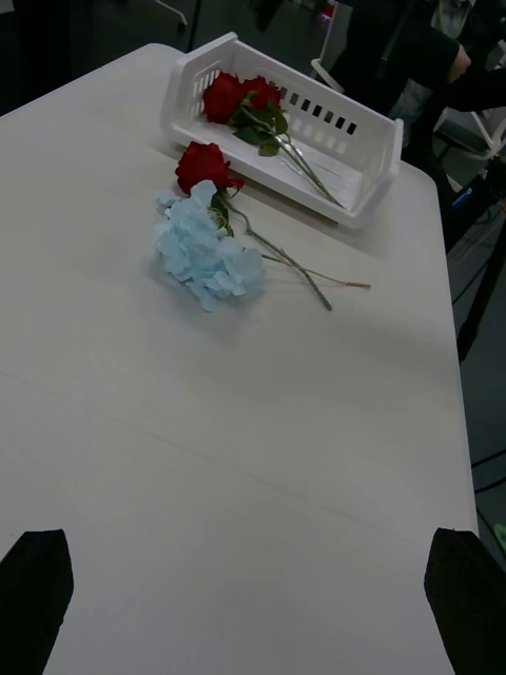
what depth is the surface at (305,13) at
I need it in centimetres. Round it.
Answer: 462 cm.
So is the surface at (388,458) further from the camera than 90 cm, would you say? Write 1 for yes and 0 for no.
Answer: 0
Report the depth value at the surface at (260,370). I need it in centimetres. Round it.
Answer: 45 cm.
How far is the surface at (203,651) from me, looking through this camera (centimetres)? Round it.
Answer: 28 cm.
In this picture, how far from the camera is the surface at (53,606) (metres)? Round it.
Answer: 0.10 m.
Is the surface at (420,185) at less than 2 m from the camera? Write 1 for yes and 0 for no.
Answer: 1
